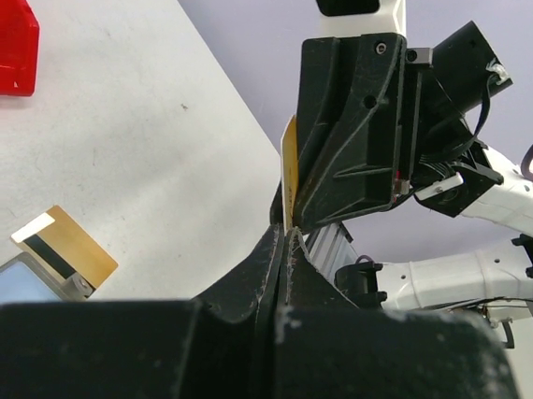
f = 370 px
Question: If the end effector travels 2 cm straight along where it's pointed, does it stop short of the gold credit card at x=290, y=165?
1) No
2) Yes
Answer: 2

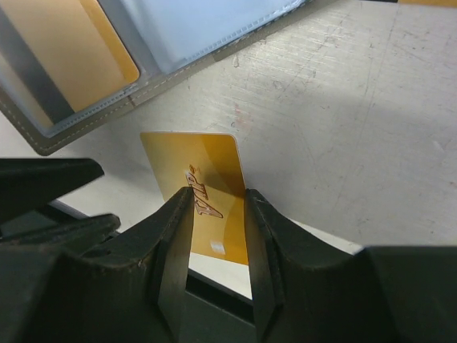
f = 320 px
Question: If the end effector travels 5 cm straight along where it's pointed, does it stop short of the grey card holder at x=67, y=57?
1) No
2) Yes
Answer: 1

